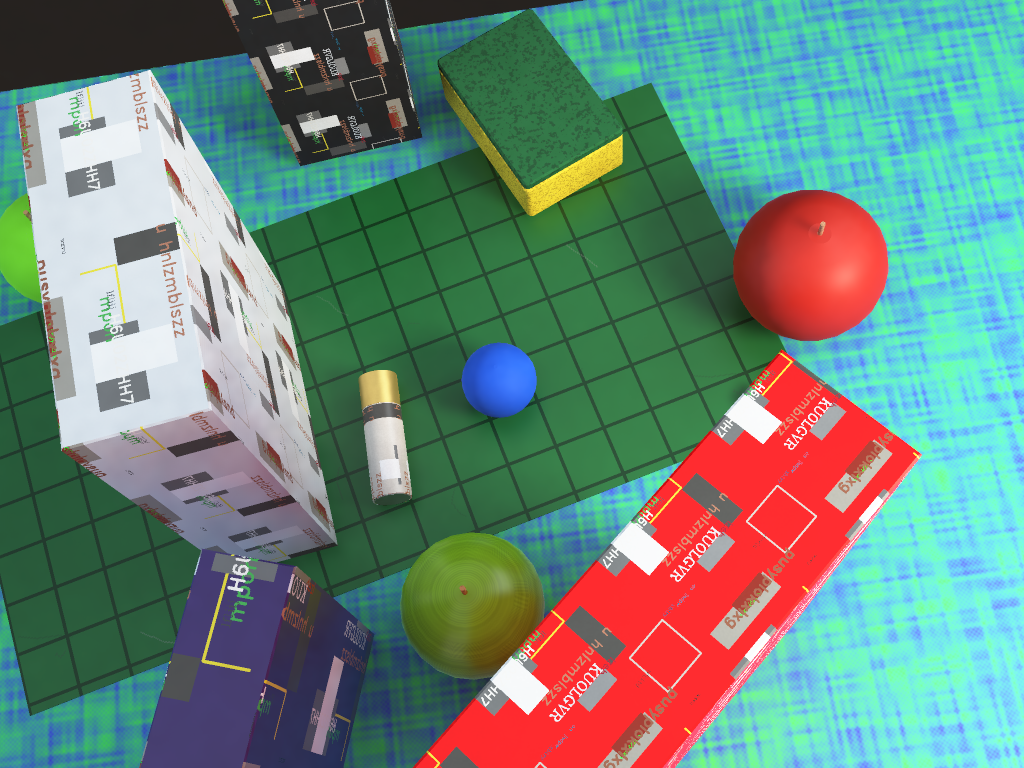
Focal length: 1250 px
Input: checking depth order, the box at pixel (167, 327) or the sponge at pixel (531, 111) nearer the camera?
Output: Between the box at pixel (167, 327) and the sponge at pixel (531, 111), the lens is nearest to the box.
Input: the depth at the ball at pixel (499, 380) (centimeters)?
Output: Along the camera's viewing axis, the ball at pixel (499, 380) is 64.6cm out.
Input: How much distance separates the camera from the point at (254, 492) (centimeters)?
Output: From the lens, the point at (254, 492) is about 55.2cm away.
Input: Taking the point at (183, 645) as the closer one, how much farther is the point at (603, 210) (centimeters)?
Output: The depth gap between the point at (183, 645) and the farther point at (603, 210) is 23.6cm.
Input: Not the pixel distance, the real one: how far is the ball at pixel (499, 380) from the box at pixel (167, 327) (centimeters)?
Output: The distance from the ball at pixel (499, 380) to the box at pixel (167, 327) is 21.5cm.
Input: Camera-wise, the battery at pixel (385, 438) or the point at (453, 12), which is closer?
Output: From the camera's viewpoint, the closer of the battery at pixel (385, 438) and the point at (453, 12) is the battery at pixel (385, 438).
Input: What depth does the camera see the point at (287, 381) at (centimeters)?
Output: Measured from the camera, the point at (287, 381) is 64.3cm away.
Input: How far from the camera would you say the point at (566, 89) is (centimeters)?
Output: The camera is separated from the point at (566, 89) by 70.4cm.
